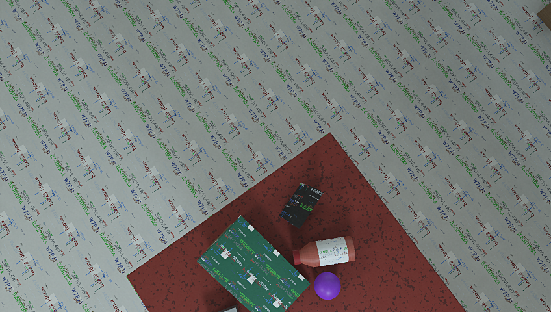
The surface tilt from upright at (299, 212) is 42 degrees.
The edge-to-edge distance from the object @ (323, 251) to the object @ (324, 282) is 0.5 inches.
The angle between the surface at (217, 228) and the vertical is 90 degrees.
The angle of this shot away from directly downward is 10 degrees.
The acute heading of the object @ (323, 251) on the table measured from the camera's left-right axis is 9 degrees.
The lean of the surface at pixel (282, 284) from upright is 74 degrees.
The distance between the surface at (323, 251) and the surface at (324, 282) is 2.4 inches.
